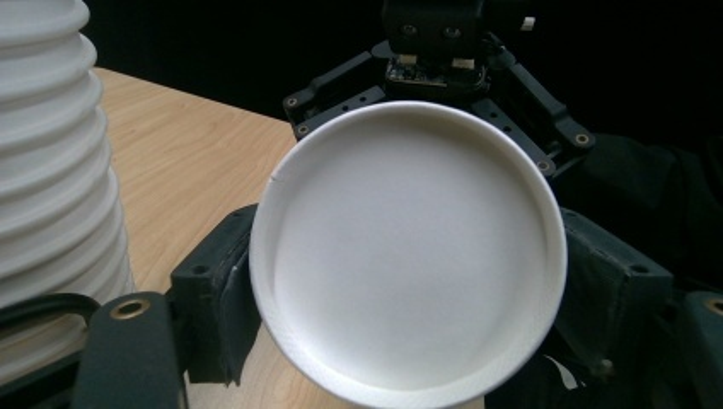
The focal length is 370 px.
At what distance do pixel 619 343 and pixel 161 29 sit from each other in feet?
3.521

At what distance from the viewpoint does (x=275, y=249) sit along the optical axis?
0.082m

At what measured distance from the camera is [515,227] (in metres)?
0.077

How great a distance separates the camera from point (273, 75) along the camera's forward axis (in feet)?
2.892

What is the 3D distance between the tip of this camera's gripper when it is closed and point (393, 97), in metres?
0.092

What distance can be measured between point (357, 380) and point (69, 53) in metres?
0.115

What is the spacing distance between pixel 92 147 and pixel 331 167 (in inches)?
3.33

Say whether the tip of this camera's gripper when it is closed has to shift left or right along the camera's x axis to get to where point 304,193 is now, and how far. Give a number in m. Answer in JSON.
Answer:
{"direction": "left", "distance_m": 0.022}

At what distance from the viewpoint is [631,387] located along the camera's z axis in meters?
0.072

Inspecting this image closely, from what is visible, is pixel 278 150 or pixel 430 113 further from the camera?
pixel 278 150

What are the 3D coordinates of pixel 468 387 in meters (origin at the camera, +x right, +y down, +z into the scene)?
(0.021, 0.036, 0.073)

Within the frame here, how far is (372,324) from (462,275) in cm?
2.2

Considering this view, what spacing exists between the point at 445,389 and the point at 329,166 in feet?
0.172

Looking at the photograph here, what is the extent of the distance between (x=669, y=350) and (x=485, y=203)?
0.040 m

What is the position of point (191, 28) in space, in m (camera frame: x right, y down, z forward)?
(-0.401, -0.418, 0.867)

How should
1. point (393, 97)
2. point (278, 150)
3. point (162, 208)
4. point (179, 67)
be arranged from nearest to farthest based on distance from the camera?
point (393, 97) → point (162, 208) → point (278, 150) → point (179, 67)

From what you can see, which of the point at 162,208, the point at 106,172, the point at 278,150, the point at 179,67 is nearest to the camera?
the point at 106,172

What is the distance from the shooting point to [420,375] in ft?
0.254

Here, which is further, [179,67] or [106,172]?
[179,67]

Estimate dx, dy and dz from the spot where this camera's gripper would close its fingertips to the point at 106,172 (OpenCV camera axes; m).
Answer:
(-0.098, -0.019, 0.014)

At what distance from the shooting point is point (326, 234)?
0.082 meters

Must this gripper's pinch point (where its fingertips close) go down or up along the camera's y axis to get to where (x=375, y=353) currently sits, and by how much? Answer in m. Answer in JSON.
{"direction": "down", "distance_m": 0.025}

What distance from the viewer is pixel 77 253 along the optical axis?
120 mm

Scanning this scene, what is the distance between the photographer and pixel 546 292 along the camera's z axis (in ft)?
0.241

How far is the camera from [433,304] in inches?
3.16

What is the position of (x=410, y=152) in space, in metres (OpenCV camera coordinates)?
(0.011, -0.011, 0.081)

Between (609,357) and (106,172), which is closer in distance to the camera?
(609,357)
